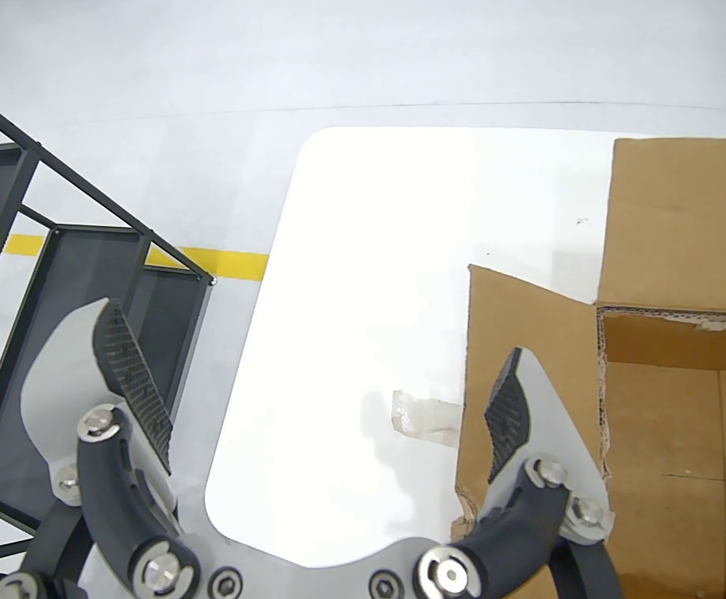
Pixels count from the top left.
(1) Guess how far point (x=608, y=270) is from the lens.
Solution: ~30.1 centimetres
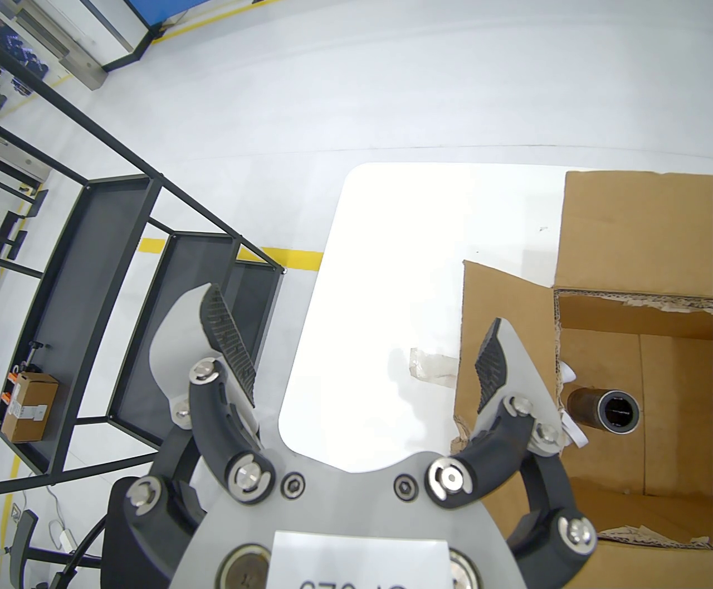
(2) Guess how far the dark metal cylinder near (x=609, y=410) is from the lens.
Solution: ~30.6 centimetres
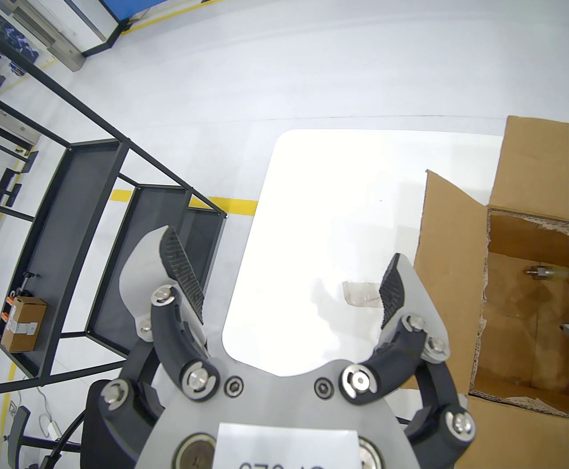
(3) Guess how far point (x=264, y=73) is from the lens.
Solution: ~157.8 centimetres
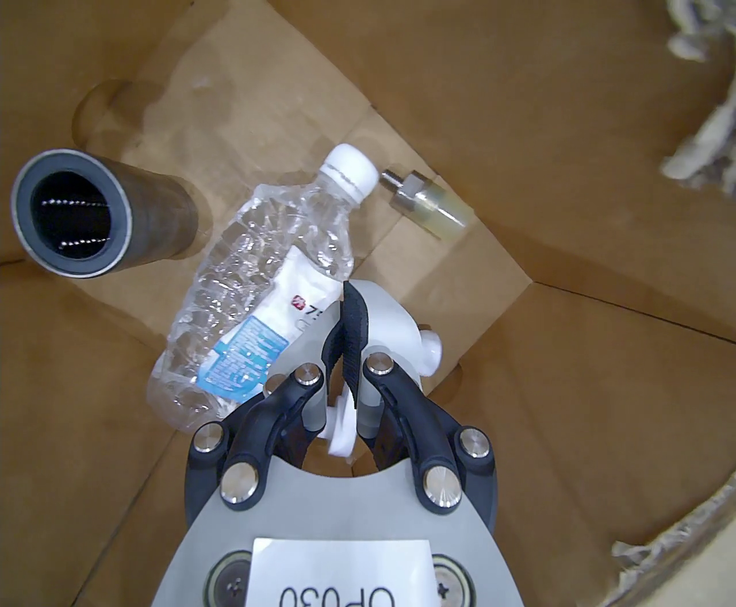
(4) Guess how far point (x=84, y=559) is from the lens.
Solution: ~9.1 centimetres
